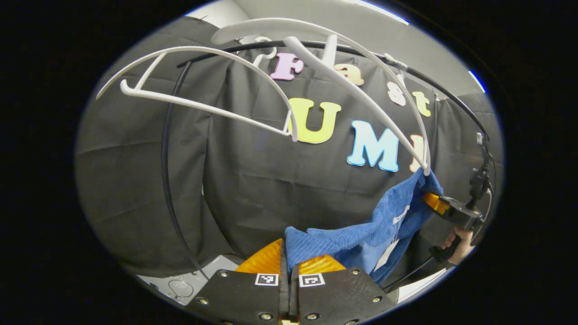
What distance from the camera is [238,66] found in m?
0.81

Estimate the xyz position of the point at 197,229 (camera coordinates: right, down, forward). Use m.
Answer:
(-0.658, 0.537, 0.783)

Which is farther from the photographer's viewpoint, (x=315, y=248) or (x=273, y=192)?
(x=273, y=192)

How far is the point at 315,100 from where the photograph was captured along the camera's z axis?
816 millimetres

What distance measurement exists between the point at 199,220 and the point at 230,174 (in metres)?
0.47

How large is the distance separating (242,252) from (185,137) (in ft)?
3.46

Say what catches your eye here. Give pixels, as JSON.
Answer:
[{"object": "black rail", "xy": [446, 93]}, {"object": "blue garment", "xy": [361, 234]}]

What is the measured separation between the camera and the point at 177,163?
654mm

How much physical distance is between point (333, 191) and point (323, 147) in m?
0.30

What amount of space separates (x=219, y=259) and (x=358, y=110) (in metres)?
1.78

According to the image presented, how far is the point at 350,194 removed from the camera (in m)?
0.80

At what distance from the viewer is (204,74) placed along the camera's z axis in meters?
0.66

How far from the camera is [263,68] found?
0.83 metres

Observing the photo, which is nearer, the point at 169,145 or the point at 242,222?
the point at 169,145

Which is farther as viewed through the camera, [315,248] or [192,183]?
[192,183]

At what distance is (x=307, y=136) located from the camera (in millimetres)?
818

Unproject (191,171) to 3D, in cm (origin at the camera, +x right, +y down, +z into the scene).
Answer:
(-60.6, 5.5, 75.6)

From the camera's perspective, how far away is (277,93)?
84.1 centimetres
